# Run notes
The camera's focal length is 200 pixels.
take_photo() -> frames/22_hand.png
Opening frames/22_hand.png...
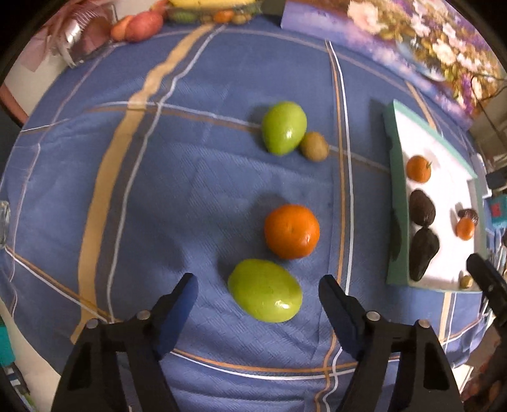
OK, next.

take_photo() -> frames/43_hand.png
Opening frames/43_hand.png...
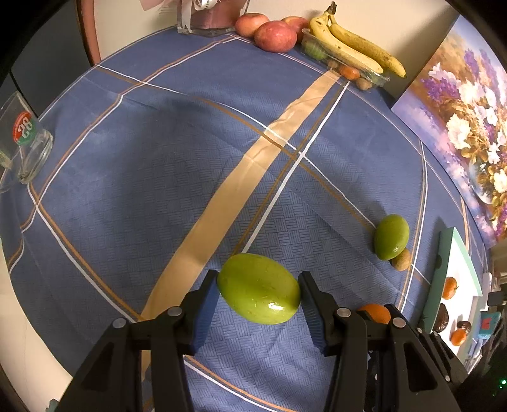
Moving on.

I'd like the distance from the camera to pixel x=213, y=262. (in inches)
5.6 inches
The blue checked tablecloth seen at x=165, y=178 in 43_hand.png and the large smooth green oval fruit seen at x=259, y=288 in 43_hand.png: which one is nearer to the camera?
The large smooth green oval fruit
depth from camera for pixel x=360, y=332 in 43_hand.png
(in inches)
2.3 inches
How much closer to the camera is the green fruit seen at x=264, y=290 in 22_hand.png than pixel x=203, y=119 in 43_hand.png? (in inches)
2.5 inches
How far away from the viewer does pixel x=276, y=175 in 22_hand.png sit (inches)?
6.2 inches
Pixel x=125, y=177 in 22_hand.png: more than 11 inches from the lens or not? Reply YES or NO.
NO
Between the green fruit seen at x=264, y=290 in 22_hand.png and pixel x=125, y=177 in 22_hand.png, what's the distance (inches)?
5.8 inches
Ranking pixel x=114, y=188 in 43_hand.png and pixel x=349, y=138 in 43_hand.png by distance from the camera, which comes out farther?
Pixel x=349, y=138 in 43_hand.png
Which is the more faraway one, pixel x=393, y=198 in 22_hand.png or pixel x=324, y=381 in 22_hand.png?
Pixel x=393, y=198 in 22_hand.png
